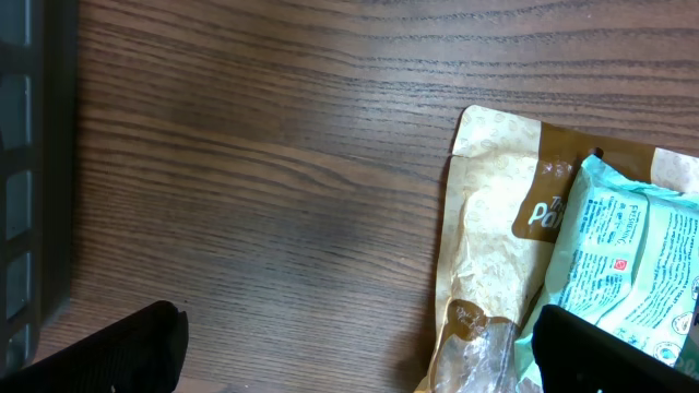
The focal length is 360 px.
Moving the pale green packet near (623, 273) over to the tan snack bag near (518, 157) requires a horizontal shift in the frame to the left.
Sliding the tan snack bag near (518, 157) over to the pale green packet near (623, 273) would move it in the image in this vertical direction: down.
